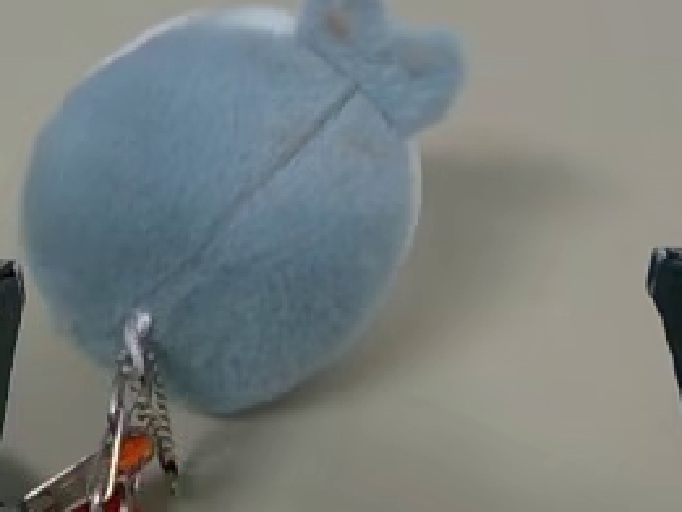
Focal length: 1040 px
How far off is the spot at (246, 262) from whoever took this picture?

approximately 0.189 m

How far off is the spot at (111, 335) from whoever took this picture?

approximately 0.191 m

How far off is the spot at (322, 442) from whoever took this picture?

approximately 0.215 m

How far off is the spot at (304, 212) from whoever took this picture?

approximately 0.190 m

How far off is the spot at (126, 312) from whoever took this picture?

approximately 0.189 m

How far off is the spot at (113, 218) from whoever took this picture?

approximately 0.186 m

